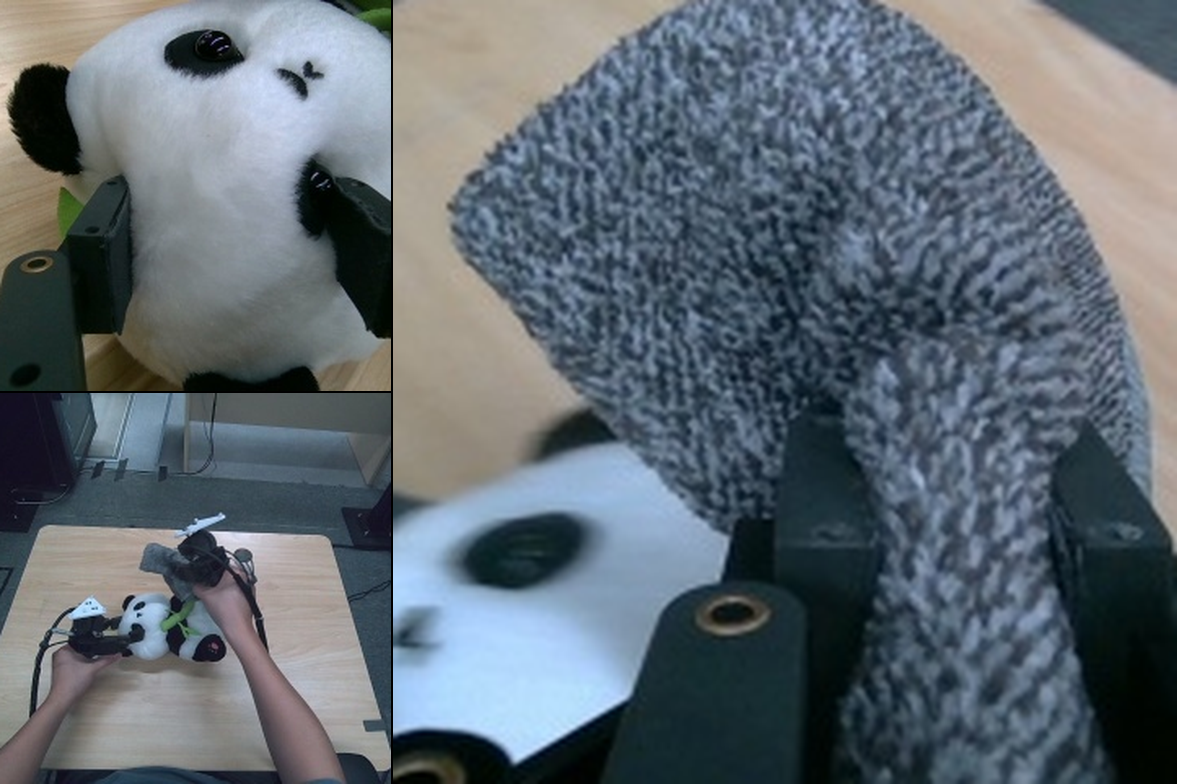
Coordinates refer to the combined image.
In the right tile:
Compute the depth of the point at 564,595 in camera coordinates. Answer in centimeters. 18.1 centimeters
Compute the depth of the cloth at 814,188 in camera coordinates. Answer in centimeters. 9.5 centimeters
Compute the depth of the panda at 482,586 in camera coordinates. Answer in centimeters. 18.5 centimeters
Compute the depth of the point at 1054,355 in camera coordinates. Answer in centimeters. 9.0 centimeters
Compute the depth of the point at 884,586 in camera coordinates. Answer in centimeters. 7.6 centimeters
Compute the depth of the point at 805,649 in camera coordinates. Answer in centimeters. 6.7 centimeters
